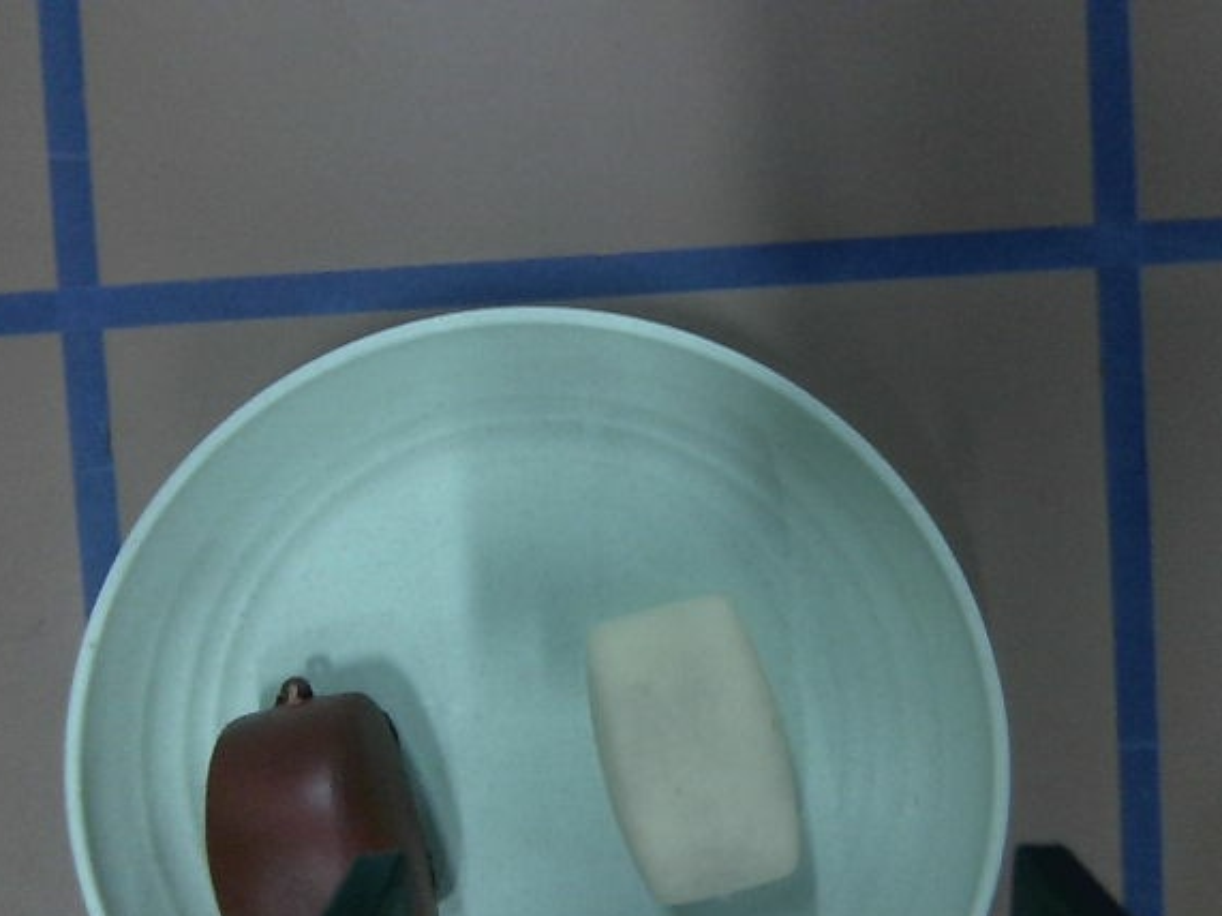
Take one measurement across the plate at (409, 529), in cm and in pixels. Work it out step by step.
Actual size ≈ 19.0 cm
Opposite edges: (78, 667), (994, 667)
Apparent size = 994 − 78 = 916 px
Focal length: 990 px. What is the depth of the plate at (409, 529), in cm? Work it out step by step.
Distance = focal length × actual size / apparent size = 990 × 19.0 / 916 = 20.5 cm
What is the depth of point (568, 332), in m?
0.203
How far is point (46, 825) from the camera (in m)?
0.235
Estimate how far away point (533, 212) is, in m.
0.226
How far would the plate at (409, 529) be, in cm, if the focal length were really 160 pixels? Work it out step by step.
Distance = focal length × actual size / apparent size = 160 × 19.0 / 916 = 3.3 cm
